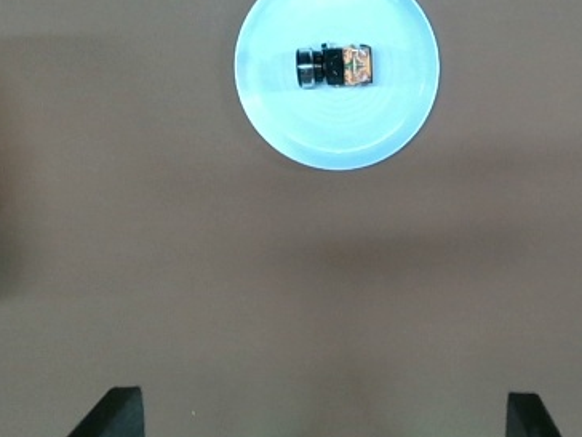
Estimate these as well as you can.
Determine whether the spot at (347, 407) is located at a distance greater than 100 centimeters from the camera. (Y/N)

N

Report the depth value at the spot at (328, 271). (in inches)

I'd estimate 24.8 inches.

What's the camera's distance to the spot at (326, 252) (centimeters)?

62.3 centimeters.

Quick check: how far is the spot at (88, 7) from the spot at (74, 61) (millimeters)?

The distance is about 52 millimeters.

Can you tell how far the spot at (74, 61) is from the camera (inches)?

Roughly 23.4 inches from the viewpoint.

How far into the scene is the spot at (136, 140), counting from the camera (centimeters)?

Depth: 61.1 centimeters.

